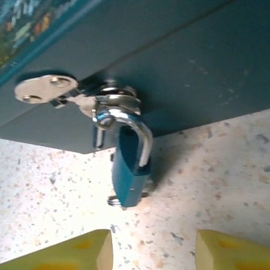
Question: Find the depth of the dark blue starry-night tin at (245, 22). I need it in cm.
Answer: 5.5 centimetres

Question: Find the depth of the metal hasp at (45, 89). I need it in cm.
Answer: 7.2 centimetres

Question: Find the depth of the blue-teal padlock at (128, 168). I need it in cm.
Answer: 10.2 centimetres

Question: how much do we translate the arm in the plane perpendicular to the gripper's axis to target the blue-teal padlock at (128, 168)
I need it in cm.
Answer: Left: 0.9 centimetres, up: 1.7 centimetres

Question: Before grasping the dark blue starry-night tin at (245, 22), does the gripper need to go left? Reply YES or NO.
Answer: NO

Question: distance left right from fingers to the metal hasp at (45, 89)? I need it in cm.
Answer: Left: 2.7 centimetres

Question: I want to point straight at the metal hasp at (45, 89). In my camera view, up or down?
Answer: Up

